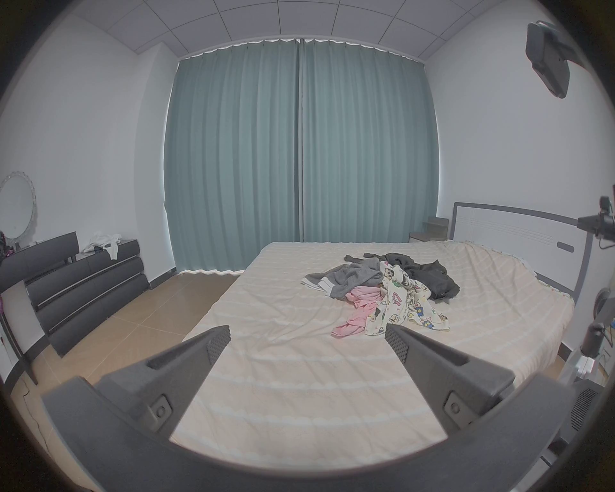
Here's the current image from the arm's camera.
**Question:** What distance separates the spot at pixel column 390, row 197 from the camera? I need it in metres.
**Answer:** roughly 1.681 metres

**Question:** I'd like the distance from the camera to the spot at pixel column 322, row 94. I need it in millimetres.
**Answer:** roughly 1361 millimetres

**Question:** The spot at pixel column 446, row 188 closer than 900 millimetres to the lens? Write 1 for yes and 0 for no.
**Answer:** 0

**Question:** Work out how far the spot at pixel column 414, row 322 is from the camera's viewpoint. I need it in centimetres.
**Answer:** roughly 44.6 centimetres

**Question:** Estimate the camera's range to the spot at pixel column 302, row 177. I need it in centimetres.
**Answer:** roughly 157.2 centimetres

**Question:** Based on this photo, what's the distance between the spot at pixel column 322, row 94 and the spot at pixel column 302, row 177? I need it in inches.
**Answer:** roughly 38.1 inches

